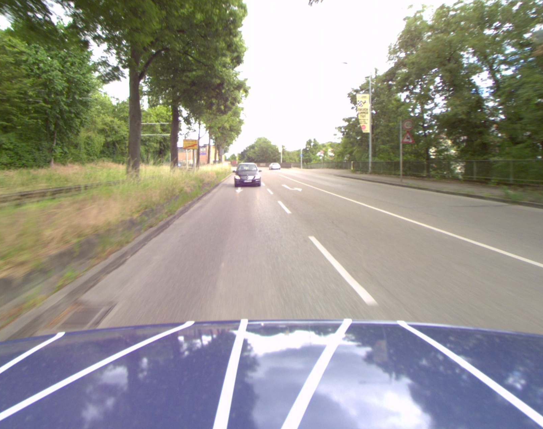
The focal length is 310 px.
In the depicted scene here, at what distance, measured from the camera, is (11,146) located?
2022cm

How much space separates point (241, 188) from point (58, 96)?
18.1 meters

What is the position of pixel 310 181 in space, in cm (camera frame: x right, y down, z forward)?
(298, -271, 2447)

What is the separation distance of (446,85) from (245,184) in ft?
41.1

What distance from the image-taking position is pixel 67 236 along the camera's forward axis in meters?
4.50

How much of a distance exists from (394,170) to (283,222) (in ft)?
62.4

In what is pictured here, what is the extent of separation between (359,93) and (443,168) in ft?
48.1

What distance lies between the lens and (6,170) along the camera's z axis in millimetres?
20563

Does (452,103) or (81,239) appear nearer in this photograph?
(81,239)

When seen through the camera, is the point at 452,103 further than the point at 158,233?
Yes

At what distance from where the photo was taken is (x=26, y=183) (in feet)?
64.2

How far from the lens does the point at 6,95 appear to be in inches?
755

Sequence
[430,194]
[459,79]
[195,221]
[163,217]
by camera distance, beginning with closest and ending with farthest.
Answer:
1. [163,217]
2. [195,221]
3. [430,194]
4. [459,79]

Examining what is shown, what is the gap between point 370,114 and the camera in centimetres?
2847

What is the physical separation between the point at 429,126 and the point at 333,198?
1092 centimetres

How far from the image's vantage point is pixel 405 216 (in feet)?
30.2

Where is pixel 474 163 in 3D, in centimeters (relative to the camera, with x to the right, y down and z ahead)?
(1113, -292, 1776)

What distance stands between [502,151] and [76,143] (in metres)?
35.3

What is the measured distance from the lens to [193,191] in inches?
515

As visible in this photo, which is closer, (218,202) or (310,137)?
(218,202)

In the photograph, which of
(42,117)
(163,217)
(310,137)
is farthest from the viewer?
(310,137)

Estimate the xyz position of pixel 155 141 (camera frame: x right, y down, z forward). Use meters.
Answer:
(-23.17, -14.36, 57.42)

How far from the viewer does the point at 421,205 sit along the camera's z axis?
11.3 metres
